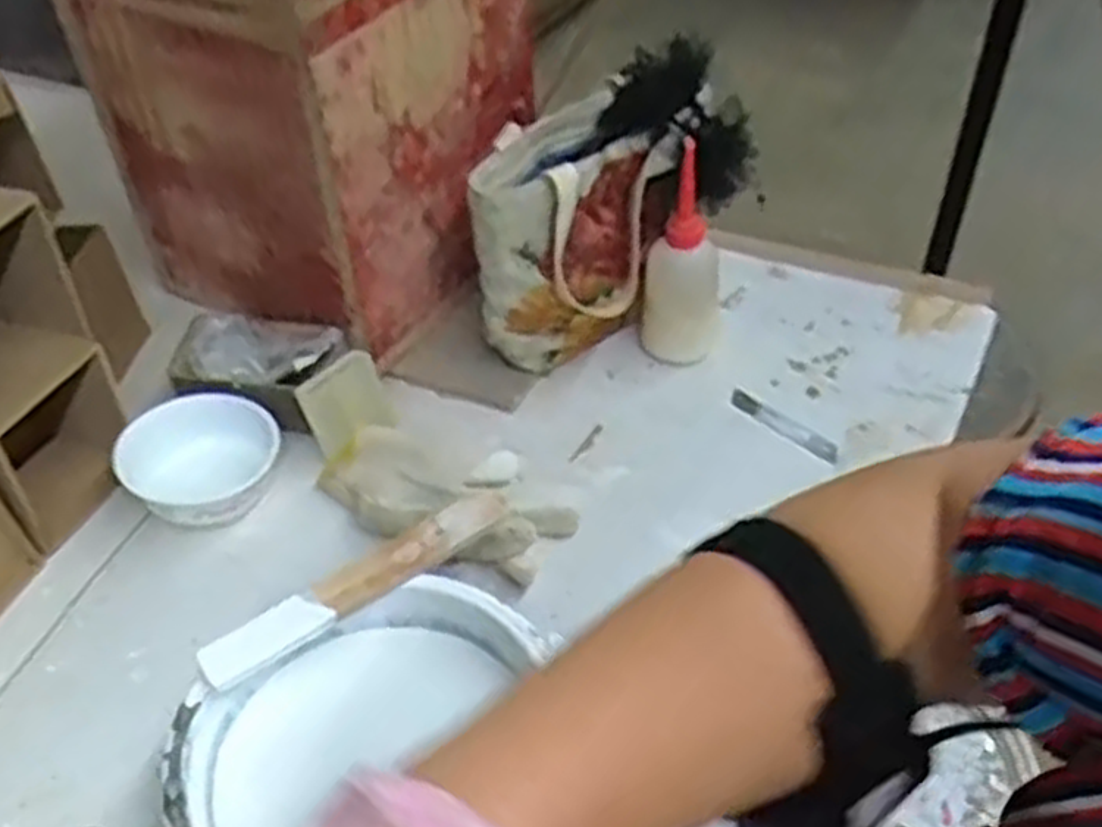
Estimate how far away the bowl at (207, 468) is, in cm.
80.1
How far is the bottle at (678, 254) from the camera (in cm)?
83.8
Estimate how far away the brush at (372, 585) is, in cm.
64.7
